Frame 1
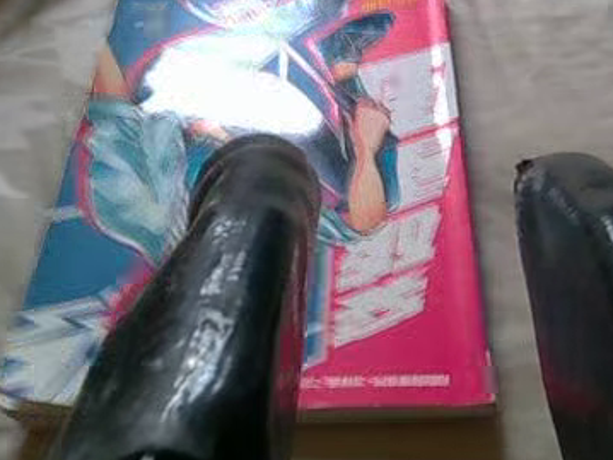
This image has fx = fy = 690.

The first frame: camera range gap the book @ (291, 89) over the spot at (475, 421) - 2.5 in
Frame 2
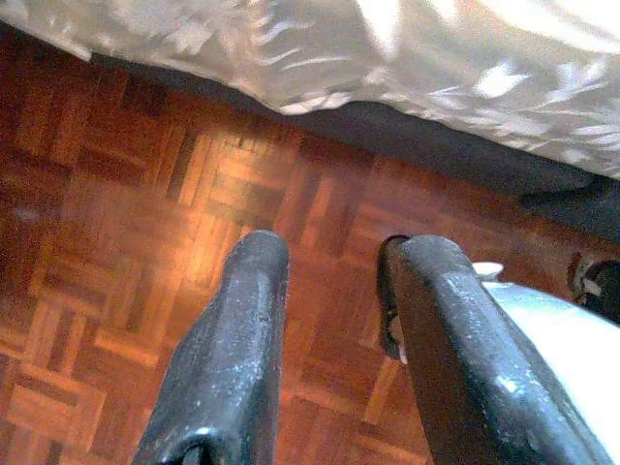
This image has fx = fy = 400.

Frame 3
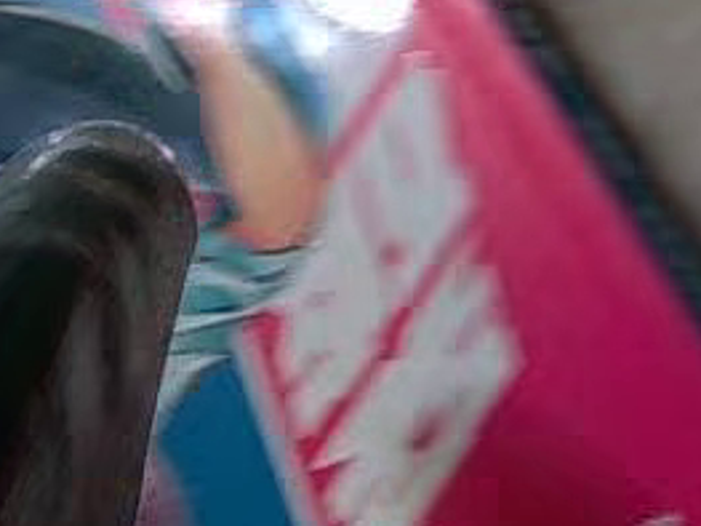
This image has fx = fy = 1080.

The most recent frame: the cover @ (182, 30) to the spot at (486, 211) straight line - 2.3 in
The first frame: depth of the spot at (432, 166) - 10.0 in
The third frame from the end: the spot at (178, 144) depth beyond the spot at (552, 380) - 6.9 in
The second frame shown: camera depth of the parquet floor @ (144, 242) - 28.9 in
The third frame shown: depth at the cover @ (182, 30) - 6.2 in
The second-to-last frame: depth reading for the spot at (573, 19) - 8.7 in
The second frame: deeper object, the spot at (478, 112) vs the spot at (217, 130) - the spot at (217, 130)
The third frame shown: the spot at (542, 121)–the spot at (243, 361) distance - 1.9 in
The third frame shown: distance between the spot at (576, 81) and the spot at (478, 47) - 0.5 in
